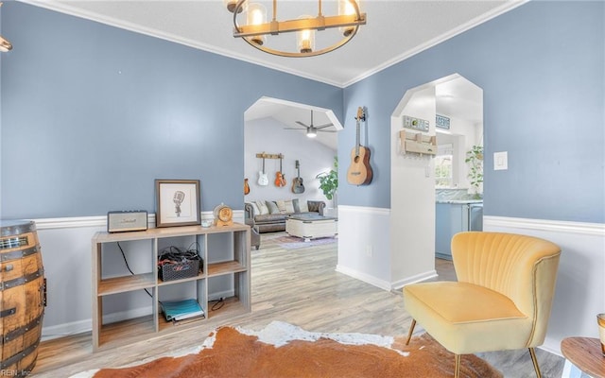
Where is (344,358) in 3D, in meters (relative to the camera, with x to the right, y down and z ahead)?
(0.26, 1.03, 1.70)

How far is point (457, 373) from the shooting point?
4.55 feet

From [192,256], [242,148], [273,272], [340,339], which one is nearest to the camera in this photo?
[340,339]

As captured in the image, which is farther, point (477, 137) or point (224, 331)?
point (477, 137)

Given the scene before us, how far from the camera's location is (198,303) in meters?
2.39

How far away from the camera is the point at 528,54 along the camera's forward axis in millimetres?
1937

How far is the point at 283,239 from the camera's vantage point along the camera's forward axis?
5.91 meters

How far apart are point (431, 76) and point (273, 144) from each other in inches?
233

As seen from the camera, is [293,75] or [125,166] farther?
[293,75]

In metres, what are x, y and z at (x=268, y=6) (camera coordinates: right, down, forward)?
(-0.24, -1.31, 2.01)

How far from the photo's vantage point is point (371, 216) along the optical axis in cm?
316

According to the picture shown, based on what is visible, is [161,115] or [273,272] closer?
[161,115]

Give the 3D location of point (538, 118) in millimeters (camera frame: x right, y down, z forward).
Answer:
(1583, -473, 1879)

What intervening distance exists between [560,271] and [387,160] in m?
1.64

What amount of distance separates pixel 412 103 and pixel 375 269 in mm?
1903

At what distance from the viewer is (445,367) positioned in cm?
161

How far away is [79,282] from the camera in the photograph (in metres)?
2.10

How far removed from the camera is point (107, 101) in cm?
219

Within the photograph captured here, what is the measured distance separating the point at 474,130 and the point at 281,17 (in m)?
4.96

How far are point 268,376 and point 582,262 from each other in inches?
78.3

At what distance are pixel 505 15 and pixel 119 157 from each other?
10.2 ft

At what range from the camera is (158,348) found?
6.15 ft

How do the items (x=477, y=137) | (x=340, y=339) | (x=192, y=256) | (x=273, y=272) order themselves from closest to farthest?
(x=340, y=339) < (x=192, y=256) < (x=273, y=272) < (x=477, y=137)
